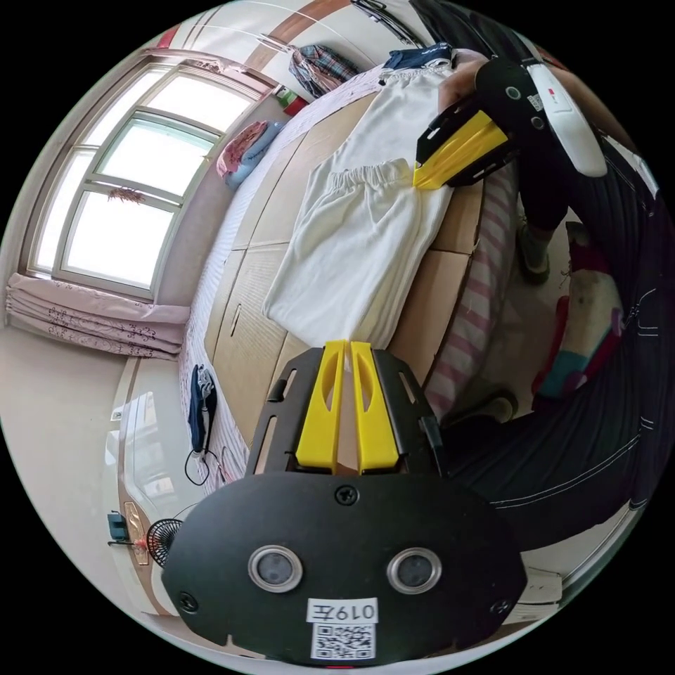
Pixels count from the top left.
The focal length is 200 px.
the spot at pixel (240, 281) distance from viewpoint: 759 millimeters.
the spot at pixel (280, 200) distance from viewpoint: 655 millimeters.
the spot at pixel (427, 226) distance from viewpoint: 244 millimeters.
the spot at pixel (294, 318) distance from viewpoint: 386 millimeters.
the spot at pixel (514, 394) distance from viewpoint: 634 millimeters.
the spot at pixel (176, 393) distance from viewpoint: 1489 millimeters.
